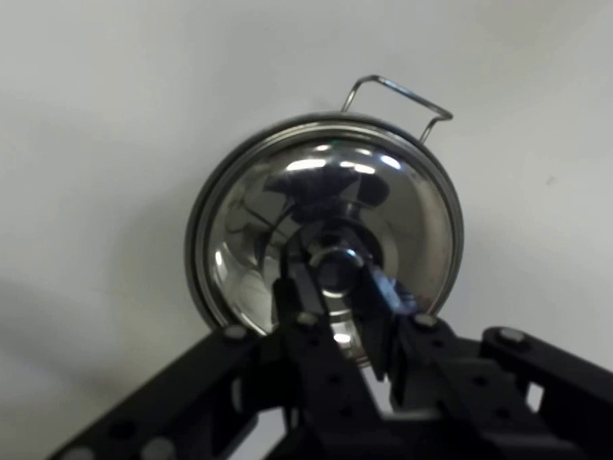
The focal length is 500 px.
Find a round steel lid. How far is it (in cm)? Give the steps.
Position in the image: (331, 164)
Edge pixels: (187, 236), (459, 202)
Size in pixels = √((459 − 187)² + (236 − 202)²) = 274 px
Actual size ≈ 10.2 cm
Depth = focal length × actual size / size in pixels = 500 × 10.2 / 274 = 18.6 cm
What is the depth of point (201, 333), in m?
0.232
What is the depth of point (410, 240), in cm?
18.5
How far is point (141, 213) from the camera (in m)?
0.213
